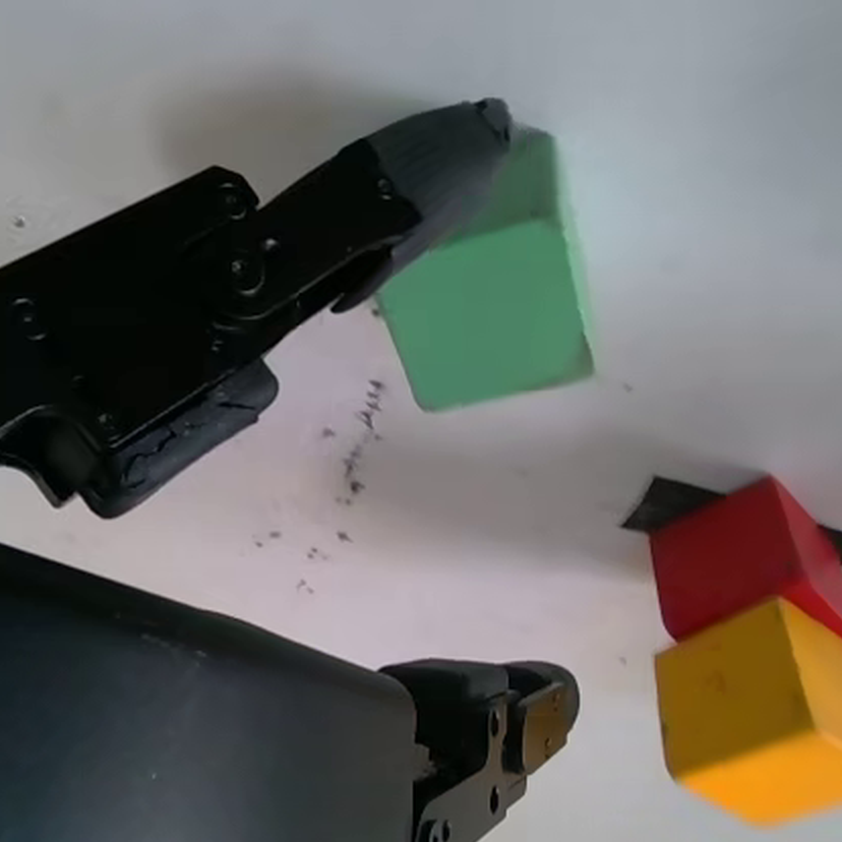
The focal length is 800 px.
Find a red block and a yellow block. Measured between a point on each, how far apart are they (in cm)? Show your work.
Red block: at (745, 550), depth ≈ 26.0 cm
Yellow block: at (775, 731), depth ≈ 22.0 cm
Gap in the image plane ≈ 4.9 cm
Depth gap = 26.0 − 22.0 = 4.0 cm
Total distance = √(gap in the image plane² + depth gap²) = √(4.9² + 4.0²) = 6.3 cm
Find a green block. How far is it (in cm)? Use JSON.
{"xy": [487, 320], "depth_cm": 19.4}
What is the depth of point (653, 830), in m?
0.453
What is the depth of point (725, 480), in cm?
27.8
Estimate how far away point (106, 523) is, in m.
0.346
